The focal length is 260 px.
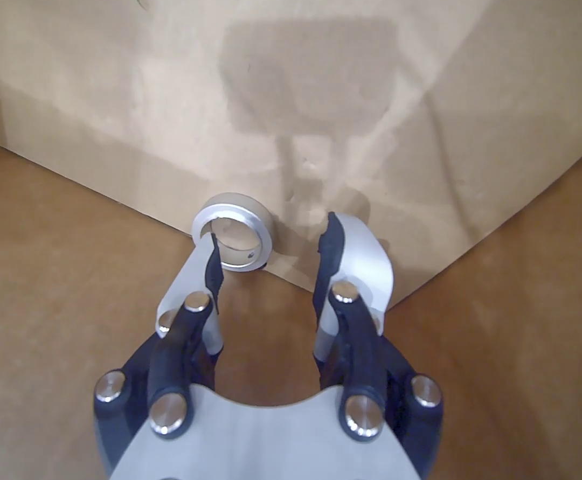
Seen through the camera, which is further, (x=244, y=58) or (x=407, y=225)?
(x=407, y=225)

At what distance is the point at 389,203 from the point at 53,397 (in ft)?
0.544

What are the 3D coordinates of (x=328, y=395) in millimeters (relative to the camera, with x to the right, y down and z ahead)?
(9, 38, 63)

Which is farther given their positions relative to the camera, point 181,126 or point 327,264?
point 181,126

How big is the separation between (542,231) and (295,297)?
0.135 meters

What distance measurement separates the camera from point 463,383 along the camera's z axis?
0.119 m

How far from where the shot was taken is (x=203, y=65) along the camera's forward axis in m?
0.104

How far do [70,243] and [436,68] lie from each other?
186 mm

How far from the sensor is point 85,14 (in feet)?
0.308

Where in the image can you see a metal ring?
(234,245)

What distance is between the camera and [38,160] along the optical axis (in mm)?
138

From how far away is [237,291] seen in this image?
0.155 m

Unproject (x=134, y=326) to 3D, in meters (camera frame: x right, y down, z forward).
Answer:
(-0.073, 0.040, 0.114)

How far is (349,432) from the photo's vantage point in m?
0.055

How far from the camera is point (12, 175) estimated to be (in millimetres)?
128

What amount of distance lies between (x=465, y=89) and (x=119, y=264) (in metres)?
0.179

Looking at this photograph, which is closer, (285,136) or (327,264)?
(327,264)

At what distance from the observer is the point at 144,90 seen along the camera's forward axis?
0.366 feet
